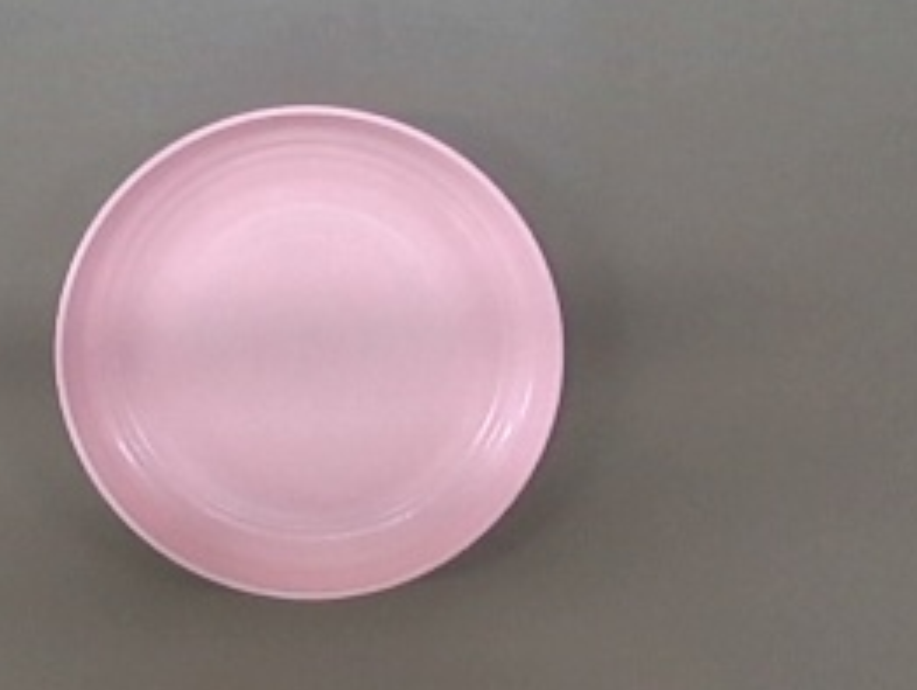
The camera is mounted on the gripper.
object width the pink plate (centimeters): 19.9
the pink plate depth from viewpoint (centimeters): 55.4
